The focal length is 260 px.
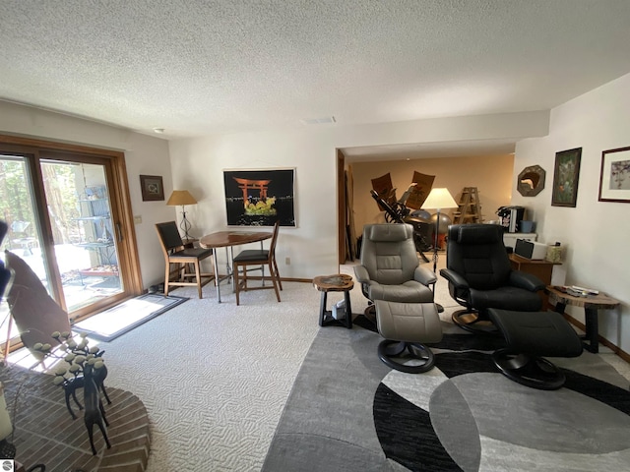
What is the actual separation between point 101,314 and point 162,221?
4.99 ft

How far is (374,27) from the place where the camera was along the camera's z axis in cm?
141

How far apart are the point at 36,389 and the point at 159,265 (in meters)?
2.62

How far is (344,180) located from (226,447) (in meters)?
3.90

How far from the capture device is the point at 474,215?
568cm

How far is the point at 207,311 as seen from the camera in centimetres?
315

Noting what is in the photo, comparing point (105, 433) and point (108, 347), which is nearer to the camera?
point (105, 433)

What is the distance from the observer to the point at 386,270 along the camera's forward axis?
9.78 ft

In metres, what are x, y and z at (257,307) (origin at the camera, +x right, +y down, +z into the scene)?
(-0.72, 0.89, 3.24)

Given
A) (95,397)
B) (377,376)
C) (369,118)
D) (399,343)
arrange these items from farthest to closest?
(369,118)
(399,343)
(377,376)
(95,397)

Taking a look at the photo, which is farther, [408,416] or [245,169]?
[245,169]

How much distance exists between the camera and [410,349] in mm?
2221

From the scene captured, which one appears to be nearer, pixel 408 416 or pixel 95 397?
pixel 95 397

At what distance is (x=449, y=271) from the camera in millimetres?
2660

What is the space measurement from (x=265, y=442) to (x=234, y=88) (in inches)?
101

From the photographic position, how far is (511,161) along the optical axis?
564 cm

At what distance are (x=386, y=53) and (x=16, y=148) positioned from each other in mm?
3424

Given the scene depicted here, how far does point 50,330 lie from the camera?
6.15ft

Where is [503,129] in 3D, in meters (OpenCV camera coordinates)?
(2.29, -1.30, 3.16)

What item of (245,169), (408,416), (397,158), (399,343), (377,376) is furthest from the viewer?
(397,158)

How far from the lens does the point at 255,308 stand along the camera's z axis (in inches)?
127

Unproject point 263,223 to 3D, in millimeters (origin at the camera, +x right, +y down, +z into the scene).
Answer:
(-814, -194, 4098)

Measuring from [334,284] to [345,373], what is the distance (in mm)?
879
